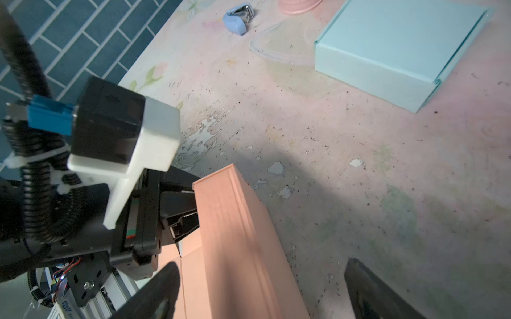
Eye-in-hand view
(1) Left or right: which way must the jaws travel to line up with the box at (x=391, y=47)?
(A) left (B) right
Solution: B
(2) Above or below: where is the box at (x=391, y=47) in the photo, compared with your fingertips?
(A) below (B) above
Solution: B
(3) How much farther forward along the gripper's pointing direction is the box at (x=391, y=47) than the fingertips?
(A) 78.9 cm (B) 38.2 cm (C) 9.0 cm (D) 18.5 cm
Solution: D
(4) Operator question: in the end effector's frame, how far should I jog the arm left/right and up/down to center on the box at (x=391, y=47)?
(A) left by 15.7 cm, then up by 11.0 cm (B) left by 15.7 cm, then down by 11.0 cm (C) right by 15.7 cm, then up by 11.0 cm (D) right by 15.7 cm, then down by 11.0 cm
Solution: C
